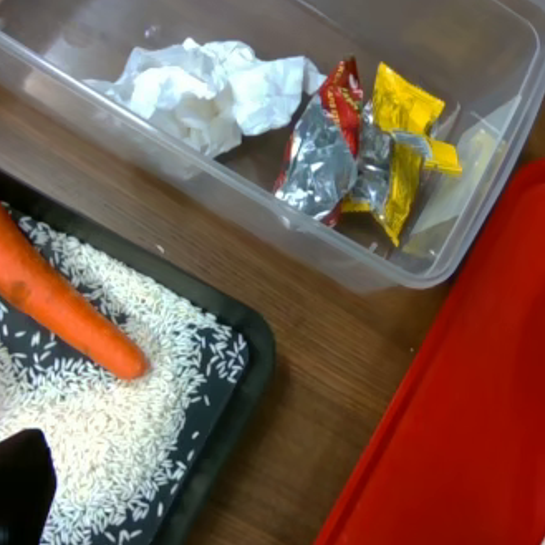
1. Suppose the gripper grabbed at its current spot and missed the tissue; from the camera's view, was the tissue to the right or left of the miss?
left
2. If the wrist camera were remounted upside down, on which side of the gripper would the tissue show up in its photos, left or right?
right
